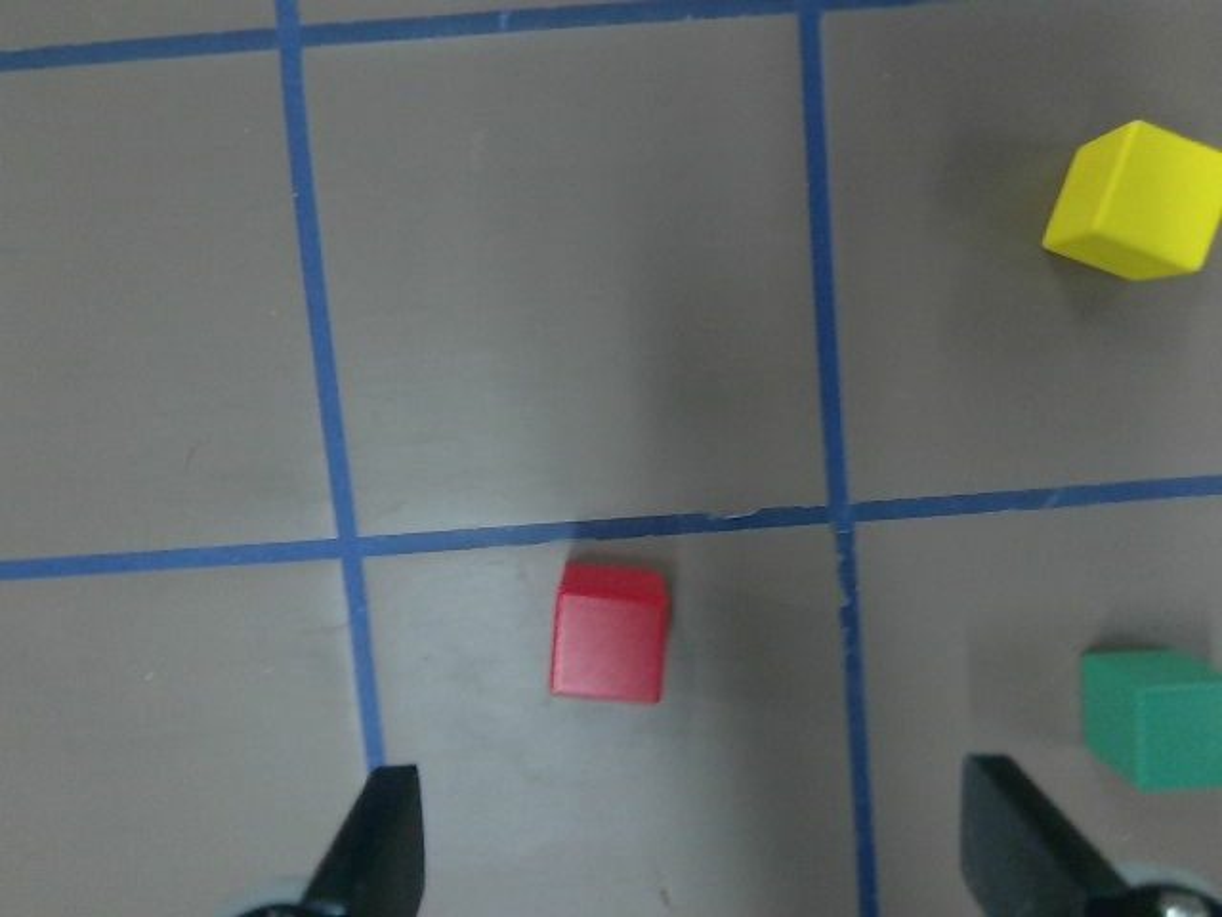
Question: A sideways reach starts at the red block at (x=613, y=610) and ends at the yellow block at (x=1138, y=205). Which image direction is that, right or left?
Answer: right

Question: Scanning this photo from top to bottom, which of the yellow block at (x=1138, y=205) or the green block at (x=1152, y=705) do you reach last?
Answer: the green block

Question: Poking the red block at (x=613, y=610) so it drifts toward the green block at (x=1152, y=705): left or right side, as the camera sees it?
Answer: left

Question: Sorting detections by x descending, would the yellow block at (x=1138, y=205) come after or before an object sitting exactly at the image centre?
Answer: before

